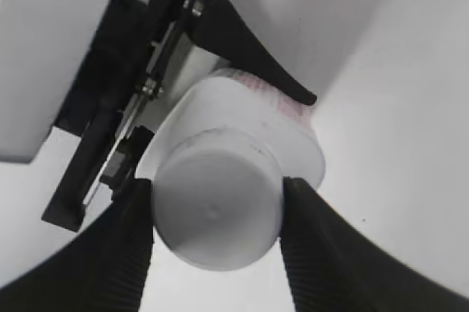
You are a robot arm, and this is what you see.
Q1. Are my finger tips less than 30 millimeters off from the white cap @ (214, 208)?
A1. yes

